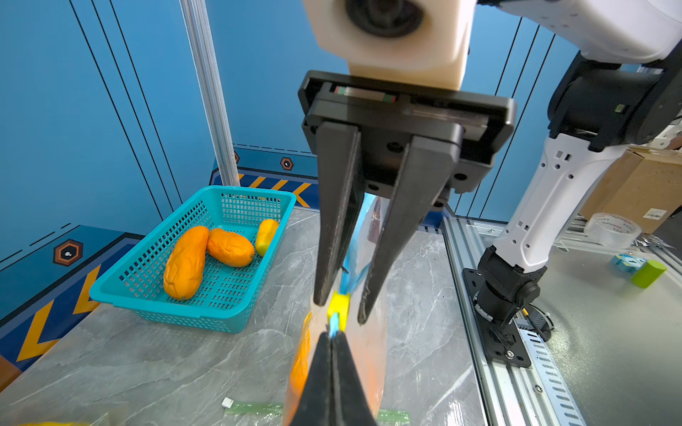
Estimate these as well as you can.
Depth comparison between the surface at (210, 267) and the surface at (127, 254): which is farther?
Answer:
surface at (210, 267)
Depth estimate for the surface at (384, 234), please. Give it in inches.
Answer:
4.3
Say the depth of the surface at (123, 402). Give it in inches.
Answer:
13.8
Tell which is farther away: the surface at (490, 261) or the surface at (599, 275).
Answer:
surface at (599, 275)
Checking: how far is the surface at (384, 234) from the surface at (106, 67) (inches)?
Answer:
24.9
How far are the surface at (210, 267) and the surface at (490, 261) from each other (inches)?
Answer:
22.9
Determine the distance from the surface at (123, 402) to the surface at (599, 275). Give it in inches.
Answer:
39.6
